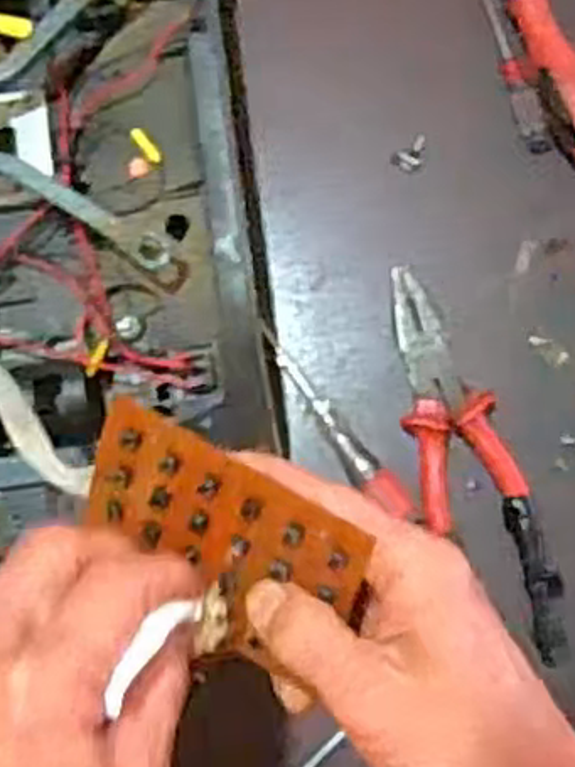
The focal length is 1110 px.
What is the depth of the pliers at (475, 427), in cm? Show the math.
Edge pixels: (392, 270), (550, 666)
True size parallel to the image plane ≈ 21.8 cm
Size in pixels = √((550 - 392)² + (666 - 270)²) = 426 px
Distance from the camera = focal length · true size / size in pixels = 1110 · 21.8 / 426 = 56.8 cm
